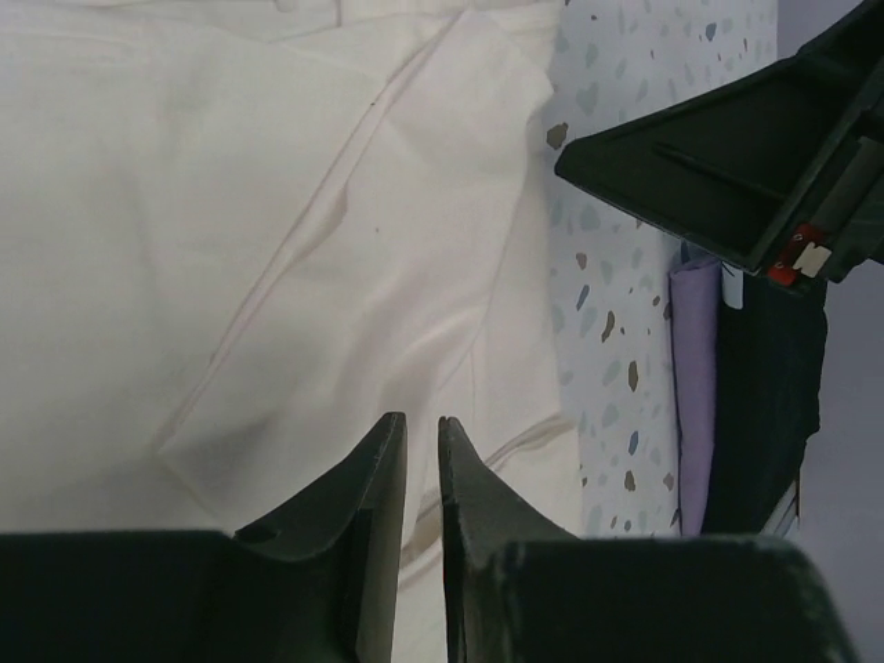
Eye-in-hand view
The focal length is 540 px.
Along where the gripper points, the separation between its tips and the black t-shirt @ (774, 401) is 128 mm.
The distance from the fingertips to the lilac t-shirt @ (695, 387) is 283 mm.
